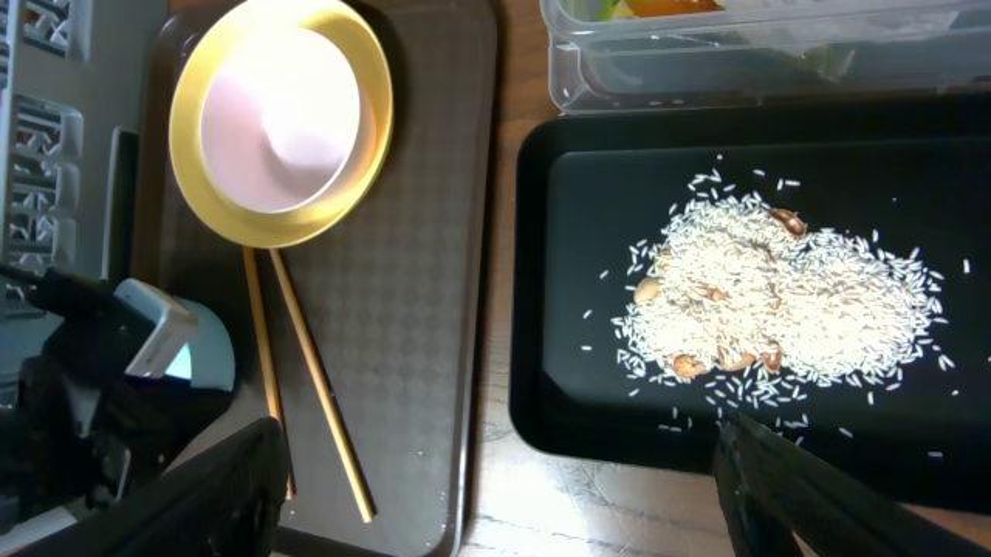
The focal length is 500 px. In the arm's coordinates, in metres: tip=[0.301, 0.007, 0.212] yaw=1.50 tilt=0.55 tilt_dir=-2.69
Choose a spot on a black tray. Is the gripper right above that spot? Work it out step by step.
Black tray: at (889, 160)
Spot straight below the gripper: (599, 349)
Gap right in the image ≈ 0.151 m
Gap up in the image ≈ 0.104 m
Image right, in the arm's axes = (cos(yaw), sin(yaw)) = (cos(1.50), sin(1.50)) = (0.071, 0.997)
Image up, in the arm's axes = (-sin(yaw), cos(yaw)) = (-0.997, 0.071)
Move = gap right · image right + gap up · image up = 0.151 · (0.071, 0.997) + 0.104 · (-0.997, 0.071) = (-0.093, 0.158) m
Goal = tip + move = (0.301, 0.007) + (-0.093, 0.158) = (0.208, 0.165) m
Distance to move = √((-0.093)² + 0.158²) = 0.183 m
Lined up (within 0.02 m)? 0.183 ≥ 0.02, so no
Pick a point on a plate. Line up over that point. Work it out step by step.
Plate: at (264, 231)
Spot straight below the gripper: (599, 349)
Gap right in the image ≈ -0.235 m
Gap up in the image ≈ 0.078 m
Image right, in the arm's axes = (cos(yaw), sin(yaw)) = (cos(1.50), sin(1.50)) = (0.071, 0.997)
Image up, in the arm's axes = (-sin(yaw), cos(yaw)) = (-0.997, 0.071)
Move = gap right · image right + gap up · image up = -0.235 · (0.071, 0.997) + 0.078 · (-0.997, 0.071) = (-0.094, -0.229) m
Goal = tip + move = (0.301, 0.007) + (-0.094, -0.229) = (0.207, -0.222) m
Distance to move = √((-0.094)² + (-0.229)²) = 0.248 m
Lined up before moving (within 0.02 m)? 0.248 ≥ 0.02, so no
